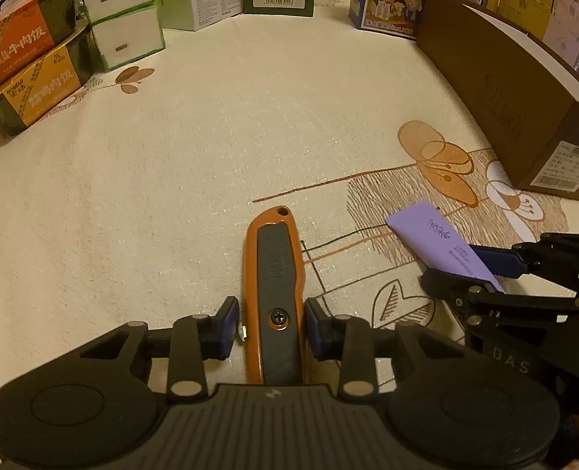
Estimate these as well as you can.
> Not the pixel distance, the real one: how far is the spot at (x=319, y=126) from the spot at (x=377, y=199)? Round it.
The actual distance between the spot at (x=319, y=126) and the spot at (x=377, y=199) is close to 9 cm.
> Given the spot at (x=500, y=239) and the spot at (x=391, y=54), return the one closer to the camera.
Of the spot at (x=500, y=239) and the spot at (x=391, y=54), nearest the camera position is the spot at (x=500, y=239).
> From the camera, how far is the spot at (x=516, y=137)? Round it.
The spot at (x=516, y=137) has a depth from the camera of 22 cm.
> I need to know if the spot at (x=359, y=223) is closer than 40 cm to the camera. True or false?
True.
